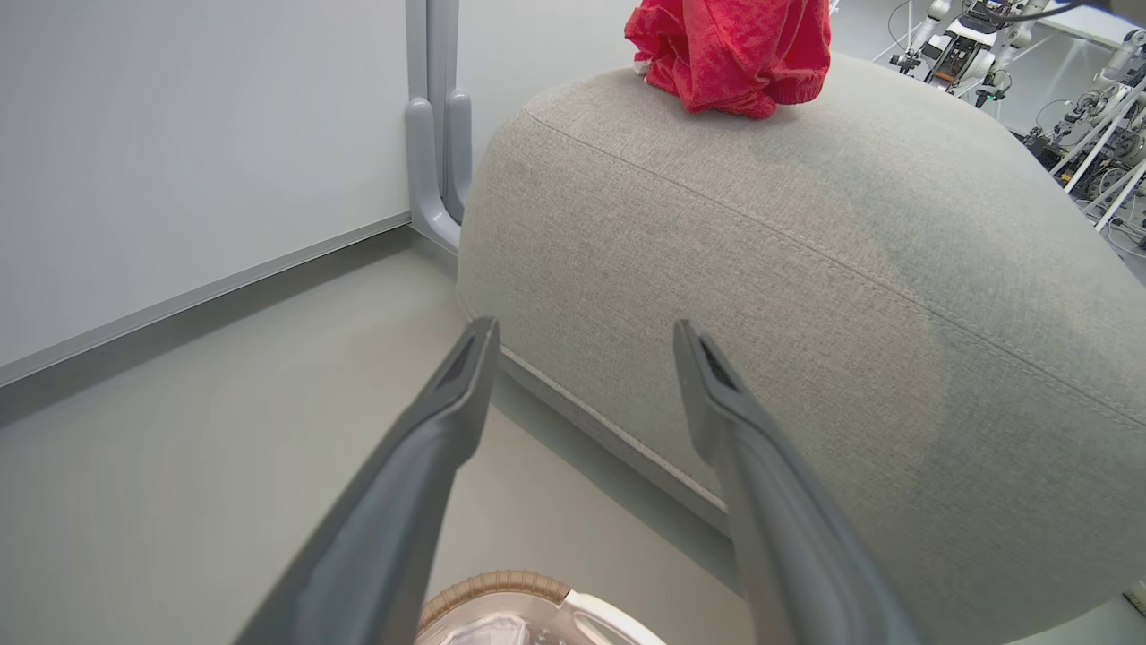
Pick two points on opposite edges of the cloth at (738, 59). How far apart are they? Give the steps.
Actual span: about 14.8 cm
Endpoints: (635, 59), (829, 59)
Span in pixels = 829 - 635 = 194 px
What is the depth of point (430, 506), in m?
0.073
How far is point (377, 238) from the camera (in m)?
0.734
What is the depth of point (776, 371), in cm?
29.2
